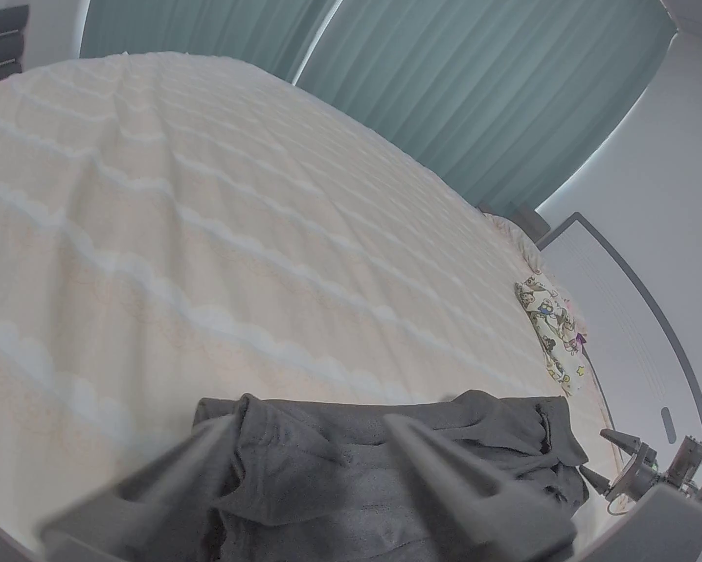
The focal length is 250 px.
Between the spot at pixel (207, 180) and the spot at pixel (294, 169), the lens is nearest to the spot at pixel (207, 180).
Between the spot at pixel (470, 280) and the spot at pixel (143, 271), the lens is nearest to the spot at pixel (143, 271).
Between the spot at pixel (385, 209) and the spot at pixel (456, 331), the lens is nearest to the spot at pixel (456, 331).
In the real scene, the spot at pixel (207, 180) and the spot at pixel (143, 271) are separated by 13.2 centimeters, point to point.
The distance from the camera to the spot at pixel (393, 231) comes out to 39.0 centimeters.
